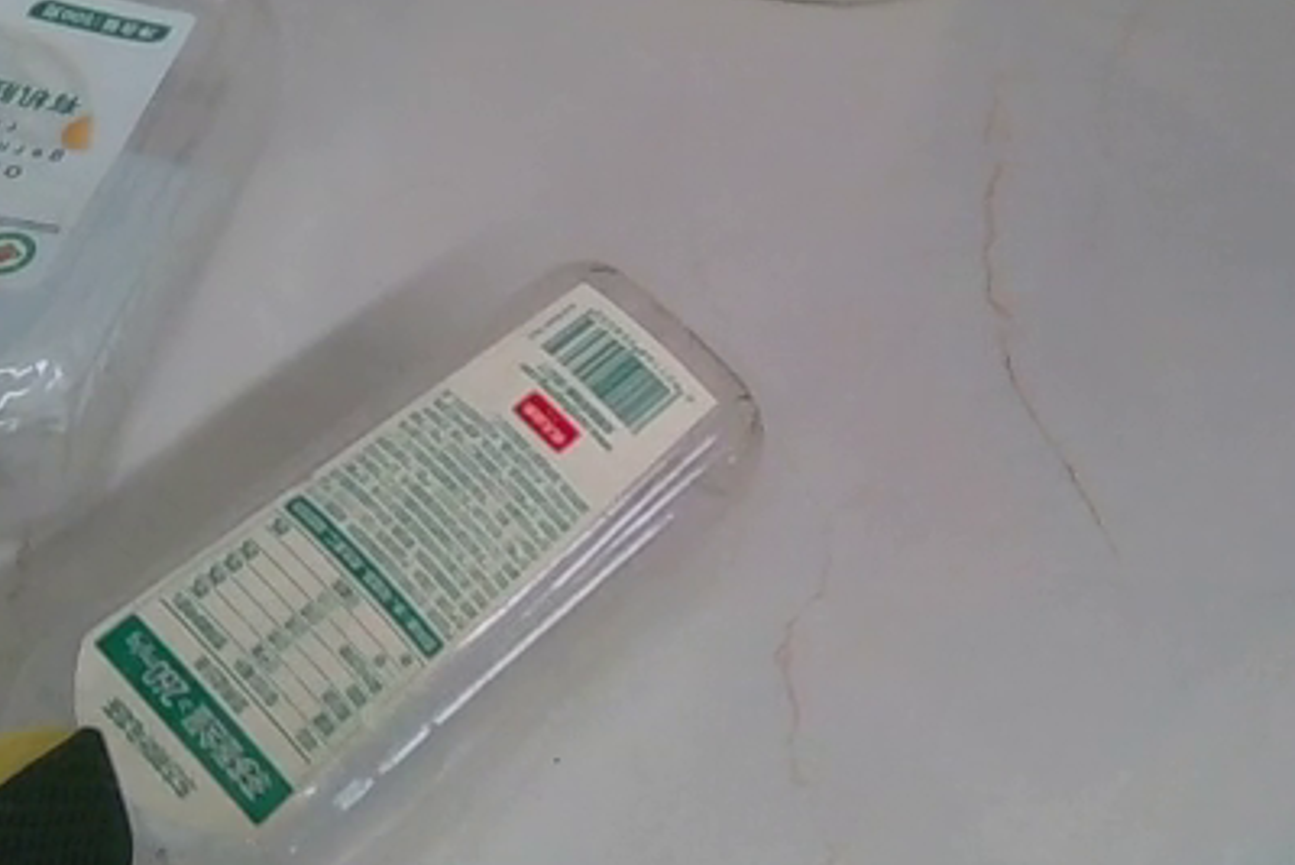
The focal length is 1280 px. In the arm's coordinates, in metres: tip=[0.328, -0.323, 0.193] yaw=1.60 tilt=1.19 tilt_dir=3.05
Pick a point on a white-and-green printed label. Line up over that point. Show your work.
White-and-green printed label: at (422, 571)
Going straight down, the gripper lands: below the image
Offset right in the image ≈ -0.027 m
Offset up in the image ≈ 0.074 m
Image right, in the arm's axes = (cos(yaw), sin(yaw)) = (cos(1.60), sin(1.60)) = (-0.029, 1.000)
Image up, in the arm's axes = (-sin(yaw), cos(yaw)) = (-1.000, -0.029)
Move = offset right × image right + offset up × image up = -0.027 × (-0.029, 1.000) + 0.074 × (-1.000, -0.029) = (-0.073, -0.029) m
Target = tip + move = (0.328, -0.323) + (-0.073, -0.029) = (0.255, -0.352) m
Length of the move = √((-0.073)² + (-0.029)²) = 0.079 m
Lined up to begin with (within 0.02 m)? 0.079 ≥ 0.02, so no
